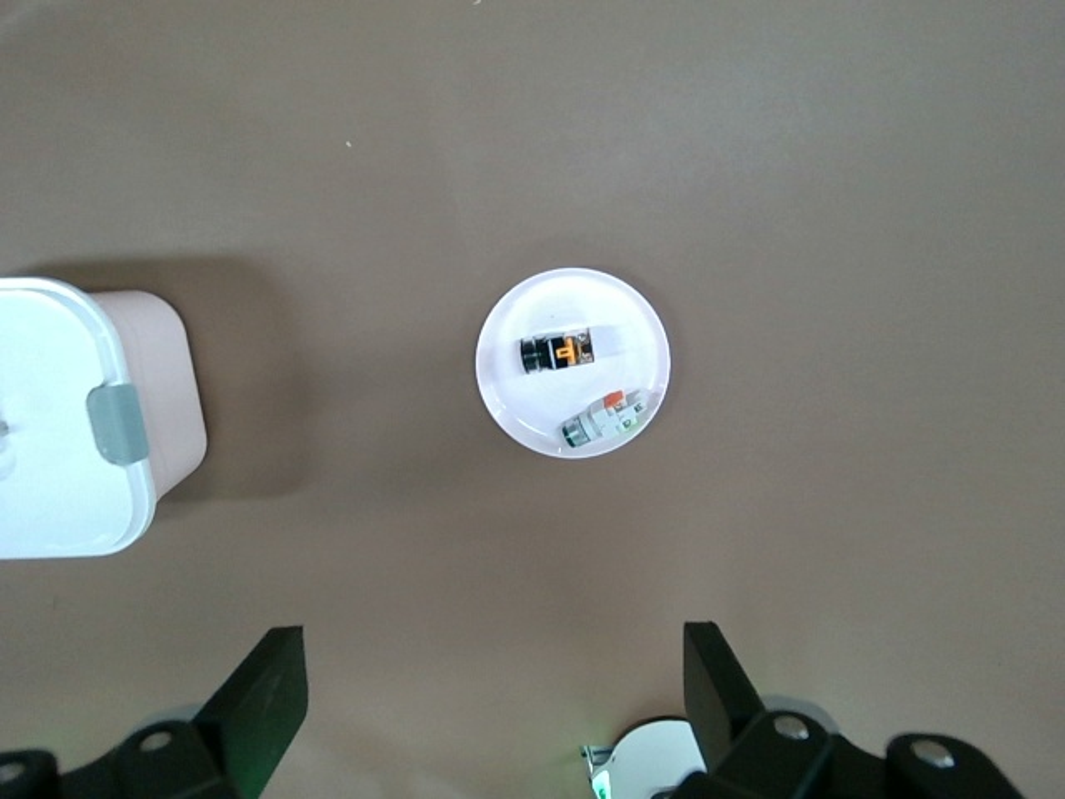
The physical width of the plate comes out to 185 millimetres.
